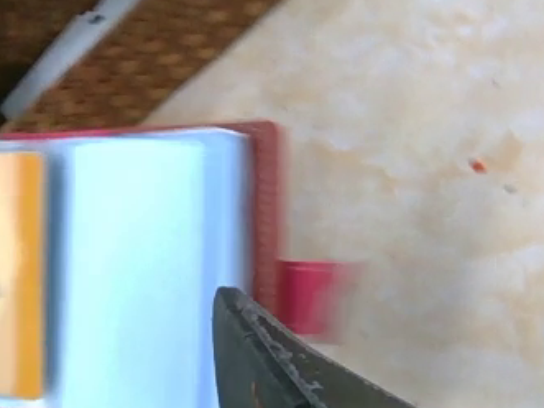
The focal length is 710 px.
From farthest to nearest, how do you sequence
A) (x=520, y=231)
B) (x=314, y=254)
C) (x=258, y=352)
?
(x=314, y=254) → (x=520, y=231) → (x=258, y=352)

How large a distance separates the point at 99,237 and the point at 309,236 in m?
0.167

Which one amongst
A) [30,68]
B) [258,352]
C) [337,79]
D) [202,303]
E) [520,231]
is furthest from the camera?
[30,68]

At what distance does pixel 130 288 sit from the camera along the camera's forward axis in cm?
21.8

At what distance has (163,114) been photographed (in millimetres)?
433

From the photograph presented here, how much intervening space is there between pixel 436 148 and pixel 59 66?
0.240 metres

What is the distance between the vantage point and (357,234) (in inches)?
14.47

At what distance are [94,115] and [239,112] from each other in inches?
3.29

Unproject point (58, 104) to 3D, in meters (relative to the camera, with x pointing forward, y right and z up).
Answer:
(0.379, -0.118, 0.055)

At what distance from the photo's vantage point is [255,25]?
0.426 meters

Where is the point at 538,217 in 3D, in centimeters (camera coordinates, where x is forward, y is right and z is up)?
(34.2, 11.3, -0.6)

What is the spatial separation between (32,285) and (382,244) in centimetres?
18.5

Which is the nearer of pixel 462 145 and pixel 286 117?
pixel 462 145

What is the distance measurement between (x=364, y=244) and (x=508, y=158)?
0.075 m

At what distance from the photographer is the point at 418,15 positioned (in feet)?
1.283

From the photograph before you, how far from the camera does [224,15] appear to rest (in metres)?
0.402

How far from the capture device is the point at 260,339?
0.111 m

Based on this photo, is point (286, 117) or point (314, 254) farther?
point (286, 117)

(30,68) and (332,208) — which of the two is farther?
(30,68)

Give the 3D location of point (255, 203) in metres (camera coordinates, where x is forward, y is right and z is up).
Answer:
(0.213, -0.006, 0.000)

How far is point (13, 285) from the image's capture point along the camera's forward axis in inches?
9.19

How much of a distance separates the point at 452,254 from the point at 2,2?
0.296m

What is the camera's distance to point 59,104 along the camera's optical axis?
380 millimetres
